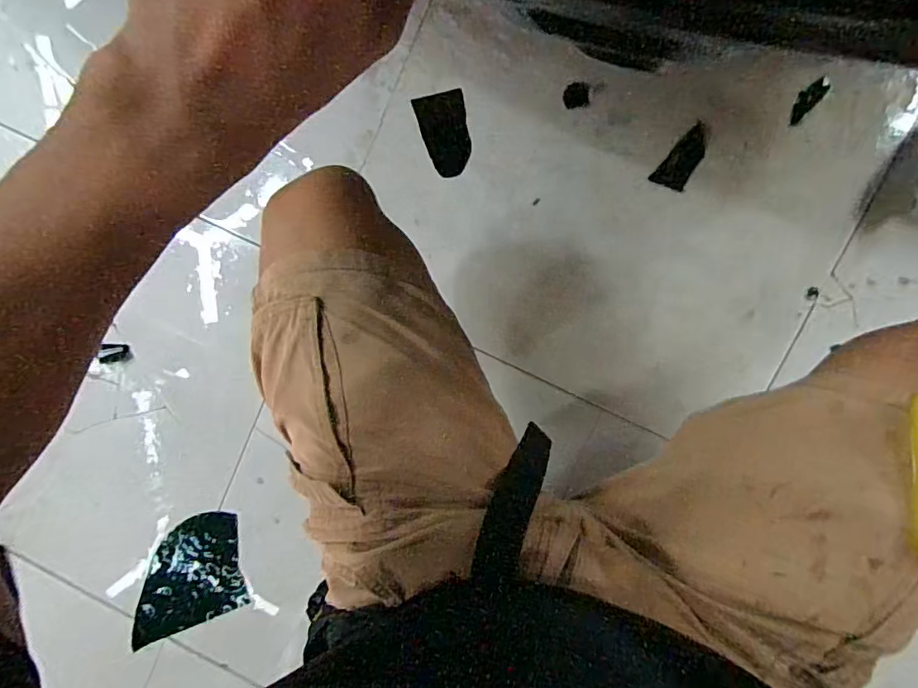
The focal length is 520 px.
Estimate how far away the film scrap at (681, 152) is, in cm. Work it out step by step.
Opposite edges: (705, 124), (656, 184)
Real size ≈ 9.7 cm
Size in pixels = sqrt((705 - 656)^2 + (184 - 124)^2) = 77 px
Depth = focal length * real size / size in pixels = 520 * 9.7 / 77 = 65.5 cm
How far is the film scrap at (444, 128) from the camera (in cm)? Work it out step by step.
Opposite edges: (435, 93), (456, 176)
Real size ≈ 11.4 cm
Size in pixels = sqrt((456 - 435)^2 + (176 - 93)^2) = 86 px
Depth = focal length * real size / size in pixels = 520 * 11.4 / 86 = 68.9 cm
